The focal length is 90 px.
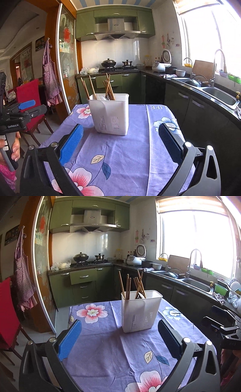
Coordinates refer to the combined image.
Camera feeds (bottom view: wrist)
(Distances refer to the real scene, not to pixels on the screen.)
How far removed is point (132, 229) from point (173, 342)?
2308 millimetres

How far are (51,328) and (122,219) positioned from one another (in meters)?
2.51

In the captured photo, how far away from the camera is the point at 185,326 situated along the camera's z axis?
1.164 ft

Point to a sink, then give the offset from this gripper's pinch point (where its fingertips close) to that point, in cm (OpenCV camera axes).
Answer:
(195,283), offset (97.2, -17.8, 74.5)

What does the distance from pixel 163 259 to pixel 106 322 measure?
1467 mm

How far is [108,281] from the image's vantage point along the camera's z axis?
185.9 cm

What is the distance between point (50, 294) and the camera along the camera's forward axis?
1.31 m

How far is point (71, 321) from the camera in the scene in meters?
0.40

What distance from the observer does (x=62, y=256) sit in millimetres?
1637

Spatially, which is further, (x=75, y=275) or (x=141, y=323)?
(x=75, y=275)

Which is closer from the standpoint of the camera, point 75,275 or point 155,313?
point 155,313

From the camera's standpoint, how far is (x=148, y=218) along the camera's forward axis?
1.32m

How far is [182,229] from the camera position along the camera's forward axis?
974mm

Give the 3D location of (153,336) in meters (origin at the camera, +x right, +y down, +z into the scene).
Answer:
(0.137, 0.169, 0.328)

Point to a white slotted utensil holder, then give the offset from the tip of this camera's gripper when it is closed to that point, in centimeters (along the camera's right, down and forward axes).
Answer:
[140,312], offset (7.2, 2.5, 18.2)

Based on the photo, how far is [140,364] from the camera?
0.744 feet

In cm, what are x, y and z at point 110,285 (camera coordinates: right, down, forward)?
(-18.5, -20.0, 192.6)

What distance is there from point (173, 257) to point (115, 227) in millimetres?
1309

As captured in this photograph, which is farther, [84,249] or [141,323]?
[84,249]

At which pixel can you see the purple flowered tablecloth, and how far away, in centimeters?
(105, 346), 28.9 centimeters
